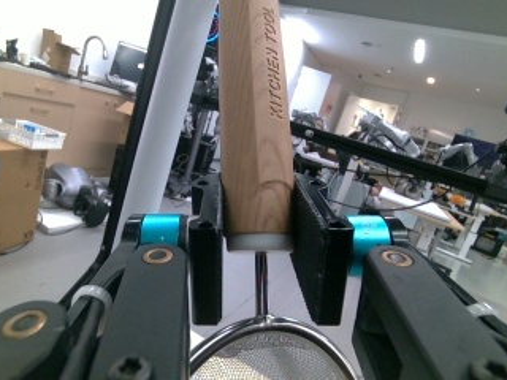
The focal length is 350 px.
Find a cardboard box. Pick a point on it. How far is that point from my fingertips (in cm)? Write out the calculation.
Where the fingertips would meet: at (252, 212), depth ≈ 11.4 cm
Cardboard box: at (56, 53), depth ≈ 284.5 cm
Ahead = object depth − fingertip depth = 284.5 − 11.4 = 273.1 cm
Right of the fingertips ≈ -140.3 cm
Down from the fingertips ≈ -114.9 cm
Total distance = √(ahead² + right² + down²) = √(273.1² + (-140.3)² + (-114.9)²) = 327.8 cm
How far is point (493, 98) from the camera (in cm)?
467.2
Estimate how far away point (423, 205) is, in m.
2.60
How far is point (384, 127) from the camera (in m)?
2.42
